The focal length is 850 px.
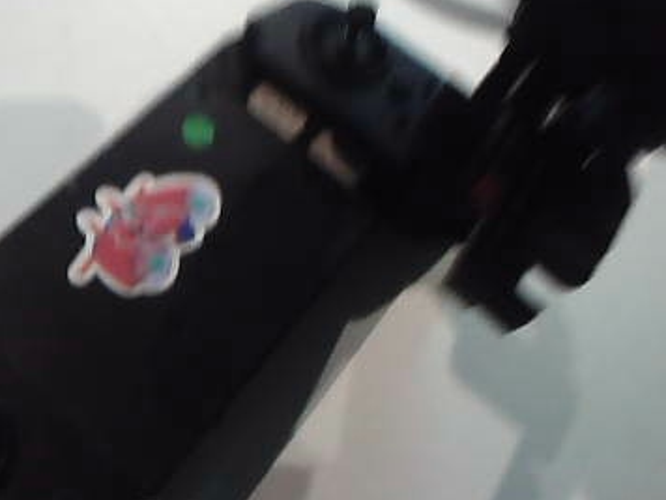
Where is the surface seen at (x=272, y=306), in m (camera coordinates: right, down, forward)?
(-0.017, 0.016, 0.243)

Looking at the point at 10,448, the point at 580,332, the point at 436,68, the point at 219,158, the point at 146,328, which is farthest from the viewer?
the point at 580,332

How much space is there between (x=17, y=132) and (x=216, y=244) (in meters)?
0.084

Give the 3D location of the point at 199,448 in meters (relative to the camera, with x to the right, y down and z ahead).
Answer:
(-0.035, 0.051, 0.221)

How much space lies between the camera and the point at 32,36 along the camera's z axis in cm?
28.7

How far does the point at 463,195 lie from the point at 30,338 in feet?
0.441

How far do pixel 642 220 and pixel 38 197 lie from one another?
23.0 centimetres

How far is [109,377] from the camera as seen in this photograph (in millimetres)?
220

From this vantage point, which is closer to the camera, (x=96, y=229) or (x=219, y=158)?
(x=96, y=229)

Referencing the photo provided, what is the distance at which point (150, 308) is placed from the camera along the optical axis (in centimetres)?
23.2

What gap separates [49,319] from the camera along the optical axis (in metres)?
0.222

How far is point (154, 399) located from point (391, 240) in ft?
0.310

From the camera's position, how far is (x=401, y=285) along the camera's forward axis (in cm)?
29.7

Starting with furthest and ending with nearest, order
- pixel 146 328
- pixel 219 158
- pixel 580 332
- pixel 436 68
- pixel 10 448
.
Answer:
pixel 580 332
pixel 436 68
pixel 219 158
pixel 146 328
pixel 10 448

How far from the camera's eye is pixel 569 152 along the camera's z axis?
0.225 m

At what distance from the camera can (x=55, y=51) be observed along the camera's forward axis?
28.8 cm

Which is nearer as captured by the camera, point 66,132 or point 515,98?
point 515,98

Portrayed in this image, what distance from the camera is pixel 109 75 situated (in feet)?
0.956

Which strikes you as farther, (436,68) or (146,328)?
(436,68)

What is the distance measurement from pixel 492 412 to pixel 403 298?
4.7 cm

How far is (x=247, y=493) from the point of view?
25.3cm

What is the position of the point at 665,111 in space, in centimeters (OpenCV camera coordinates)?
(8.0, -3.4, 21.4)

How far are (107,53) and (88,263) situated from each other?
0.320 ft
